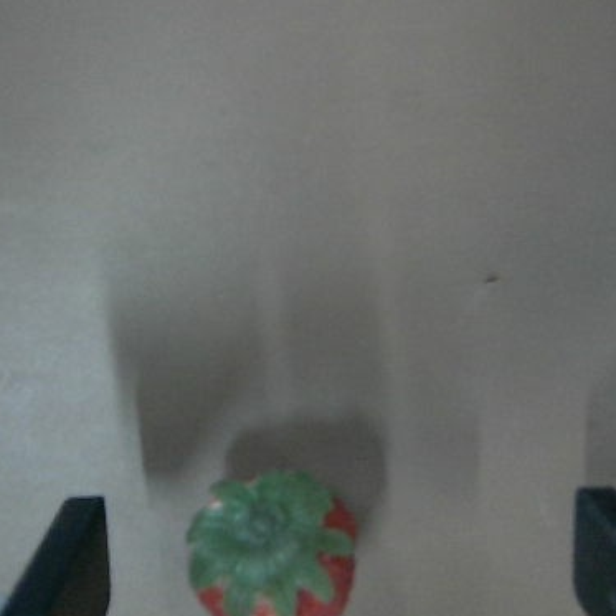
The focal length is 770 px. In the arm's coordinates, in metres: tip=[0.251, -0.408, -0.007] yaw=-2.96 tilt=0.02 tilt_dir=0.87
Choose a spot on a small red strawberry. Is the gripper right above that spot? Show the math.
Small red strawberry: pixel (273, 535)
Where the gripper would land: (336, 510)
Offset right in the picture ≈ -0.012 m
Offset up in the picture ≈ 0.005 m, after correcting for the viewing angle (in raw pixels, the point is below the landing spot)
Picture right, in the arm's axes = (cos(yaw), sin(yaw)) = (cos(-2.96), sin(-2.96)) = (-0.984, -0.181)
Picture up, in the arm's axes = (-sin(yaw), cos(yaw)) = (0.181, -0.984)
Move = offset right × picture right + offset up × picture up = -0.012 × (-0.984, -0.181) + 0.005 × (0.181, -0.984) = (0.013, -0.003) m
Goal = tip + move = (0.251, -0.408) + (0.013, -0.003) = (0.264, -0.411) m
Distance to move = √(0.013² + (-0.003)²) = 0.013 m
Lined up (within 0.02 m)? 0.013 < 0.02, so yes
